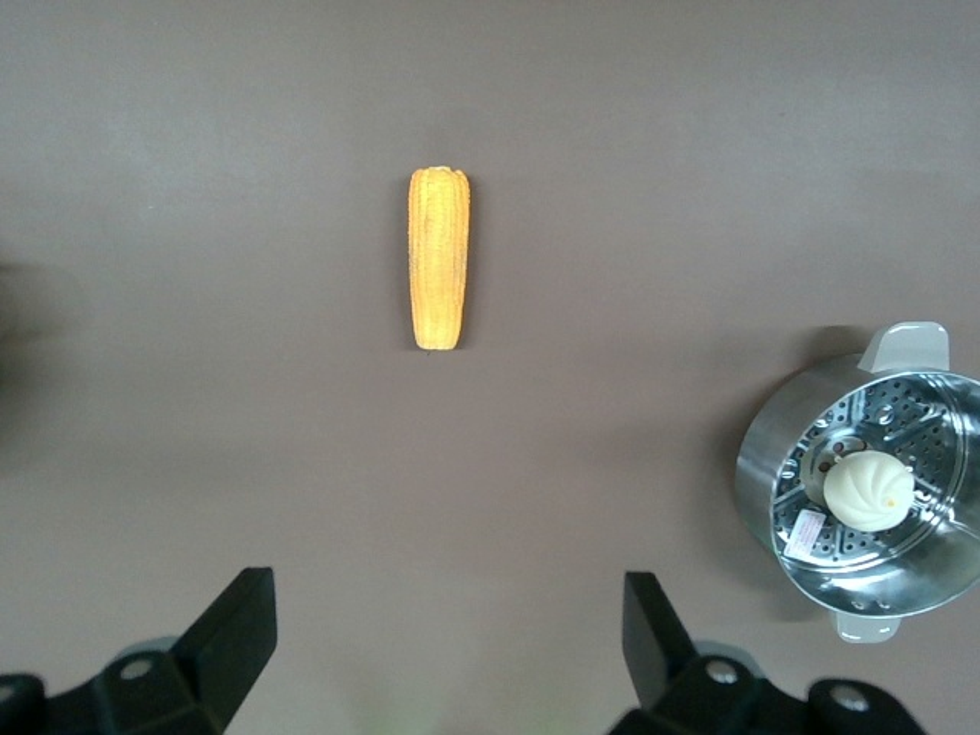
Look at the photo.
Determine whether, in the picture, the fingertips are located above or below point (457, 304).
Below
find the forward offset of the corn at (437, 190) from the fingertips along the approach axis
33.9 centimeters
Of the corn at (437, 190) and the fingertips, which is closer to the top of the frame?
The corn at (437, 190)
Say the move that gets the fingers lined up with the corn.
Left by 3.2 centimeters and up by 16.7 centimeters
